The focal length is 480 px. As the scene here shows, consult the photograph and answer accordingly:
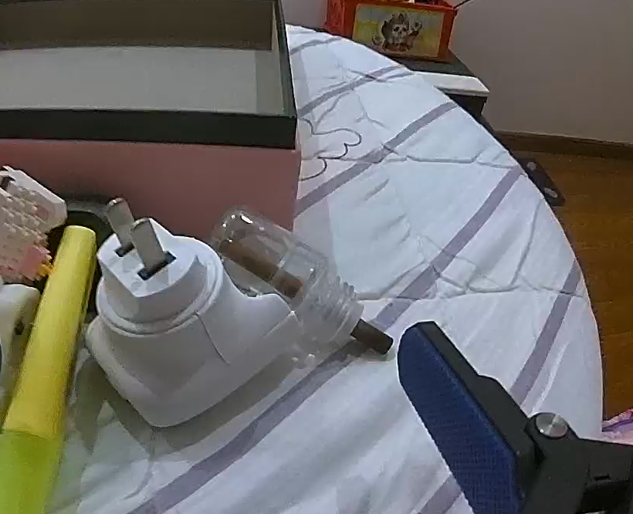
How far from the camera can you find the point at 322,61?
1.111 feet

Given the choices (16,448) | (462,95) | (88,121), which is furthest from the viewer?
(462,95)

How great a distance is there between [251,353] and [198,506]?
0.156ft

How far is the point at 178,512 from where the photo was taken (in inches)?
4.56

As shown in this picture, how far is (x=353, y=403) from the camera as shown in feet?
0.492

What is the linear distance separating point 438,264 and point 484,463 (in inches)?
5.08

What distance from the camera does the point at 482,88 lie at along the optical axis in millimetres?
1115

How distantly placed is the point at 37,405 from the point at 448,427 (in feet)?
0.339

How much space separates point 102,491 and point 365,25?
119.1 centimetres

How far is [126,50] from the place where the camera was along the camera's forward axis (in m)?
0.319

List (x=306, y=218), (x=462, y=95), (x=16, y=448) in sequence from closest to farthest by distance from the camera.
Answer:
(x=16, y=448)
(x=306, y=218)
(x=462, y=95)

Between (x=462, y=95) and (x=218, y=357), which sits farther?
(x=462, y=95)

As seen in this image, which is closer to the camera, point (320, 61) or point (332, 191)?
point (332, 191)

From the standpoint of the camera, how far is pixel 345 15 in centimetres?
107.5

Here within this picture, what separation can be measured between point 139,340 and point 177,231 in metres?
0.082

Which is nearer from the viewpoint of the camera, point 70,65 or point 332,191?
point 332,191

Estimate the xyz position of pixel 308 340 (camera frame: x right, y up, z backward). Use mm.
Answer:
(-2, -28, -161)

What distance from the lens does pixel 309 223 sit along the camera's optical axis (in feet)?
0.690

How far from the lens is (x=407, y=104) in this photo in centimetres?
30.5

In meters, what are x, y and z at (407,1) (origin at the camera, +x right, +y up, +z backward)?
(0.274, 0.649, -1.113)

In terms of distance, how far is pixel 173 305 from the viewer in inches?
4.56

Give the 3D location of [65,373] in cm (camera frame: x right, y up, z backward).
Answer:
(-7.0, -3.6, -12.2)

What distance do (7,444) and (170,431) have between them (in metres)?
0.049
